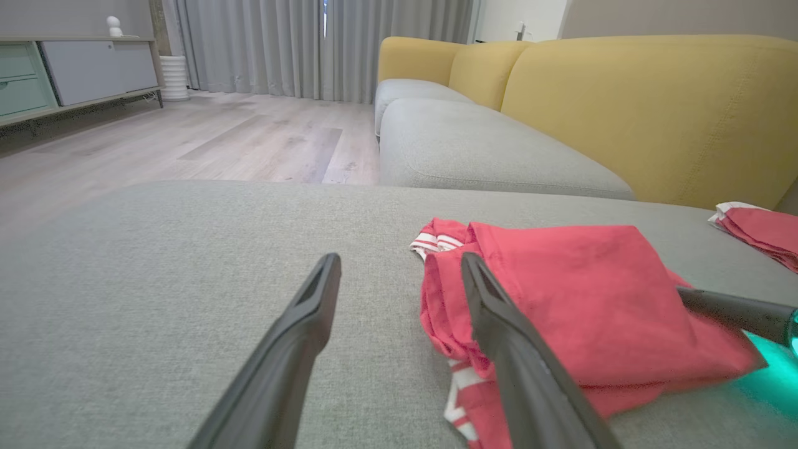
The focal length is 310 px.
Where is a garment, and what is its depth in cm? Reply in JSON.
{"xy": [580, 300], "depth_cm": 17.9}
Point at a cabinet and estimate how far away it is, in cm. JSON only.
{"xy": [69, 69], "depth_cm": 150.5}
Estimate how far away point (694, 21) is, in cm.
86.9
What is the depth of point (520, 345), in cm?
6.9
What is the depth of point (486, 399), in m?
0.149
